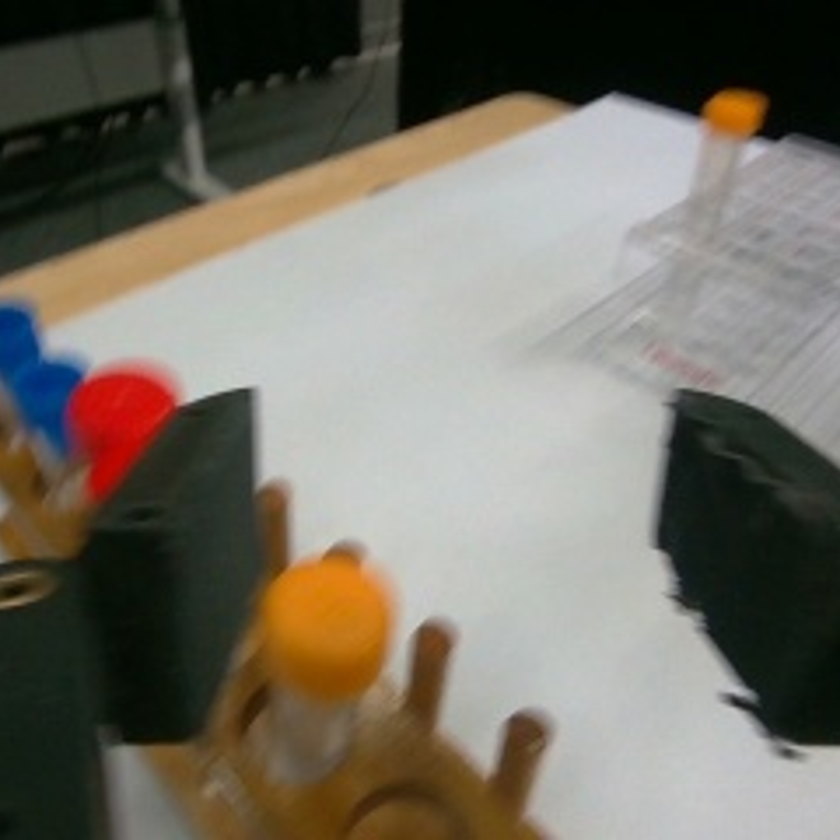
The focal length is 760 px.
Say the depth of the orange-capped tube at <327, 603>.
I'd say 11.9 centimeters.
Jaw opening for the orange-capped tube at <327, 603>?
Best guess: 1.7 centimeters.
